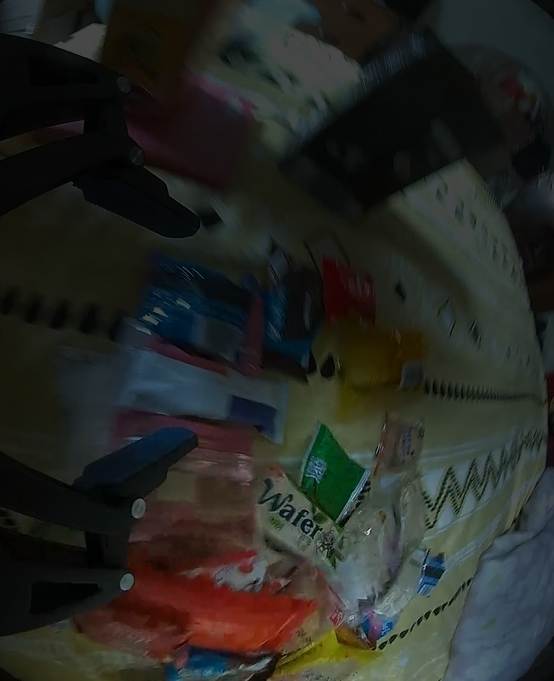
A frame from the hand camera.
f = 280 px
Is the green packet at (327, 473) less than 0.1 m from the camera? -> no
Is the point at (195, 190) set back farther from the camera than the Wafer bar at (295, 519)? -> yes
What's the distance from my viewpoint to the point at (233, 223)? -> 0.196 m
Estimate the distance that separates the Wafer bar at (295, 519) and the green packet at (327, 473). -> 0.043 m
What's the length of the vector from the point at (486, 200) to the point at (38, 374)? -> 1.155 m
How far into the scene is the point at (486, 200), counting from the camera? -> 0.690 m
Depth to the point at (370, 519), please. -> 0.185 m
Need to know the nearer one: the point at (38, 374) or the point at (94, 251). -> the point at (38, 374)
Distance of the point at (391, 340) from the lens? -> 0.214 m
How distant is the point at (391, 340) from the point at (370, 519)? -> 0.147 m
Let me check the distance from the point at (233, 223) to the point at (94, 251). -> 0.102 m
